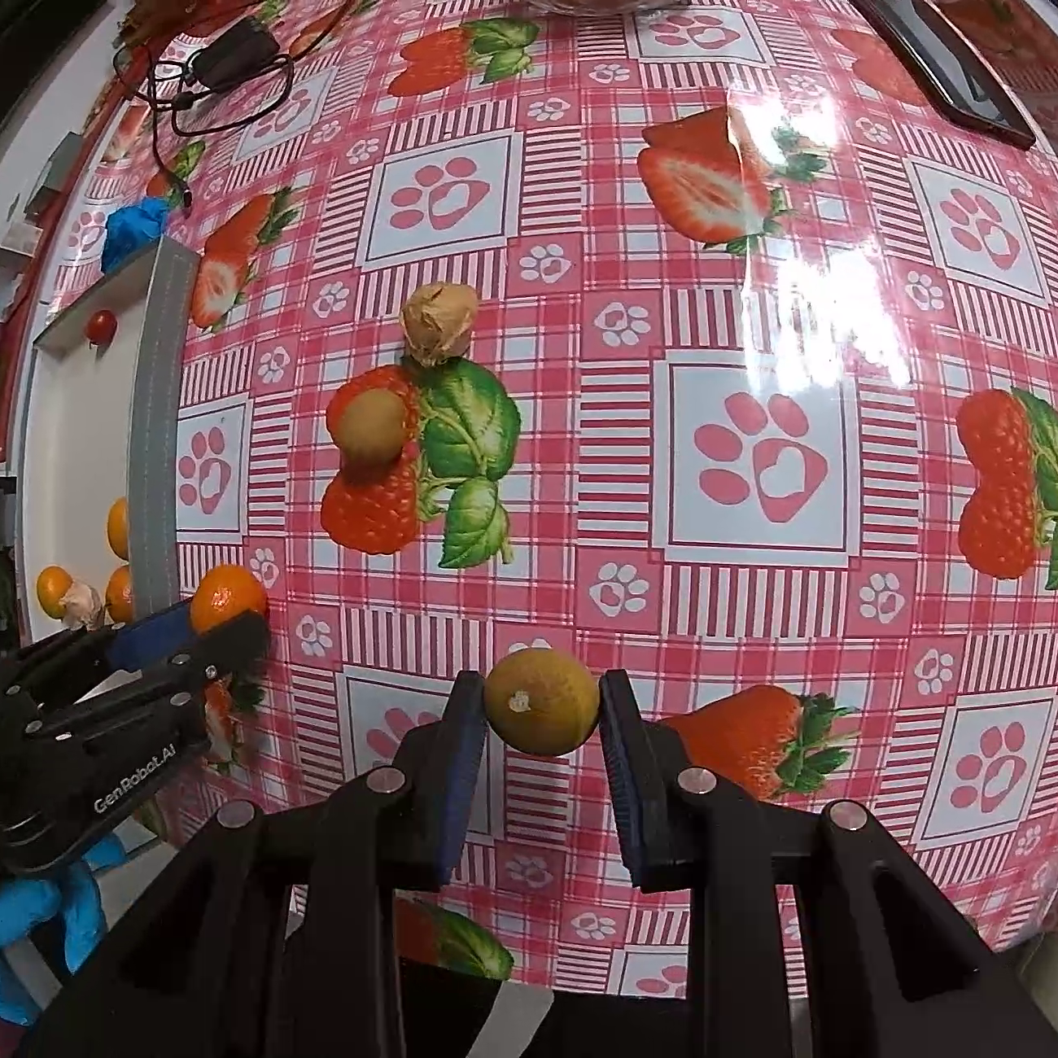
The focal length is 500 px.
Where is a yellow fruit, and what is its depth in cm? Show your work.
Position in the image: (539, 696)
Edges: (484, 701), (598, 701)
Apparent span = 598 - 484 = 114 px
Real span ≈ 2.5 cm
Distance from the camera = focal length · real span / apparent span = 500 · 2.5 / 114 = 11.0 cm
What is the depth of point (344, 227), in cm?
19.1
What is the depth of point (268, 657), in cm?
20.8
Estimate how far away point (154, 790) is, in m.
0.095
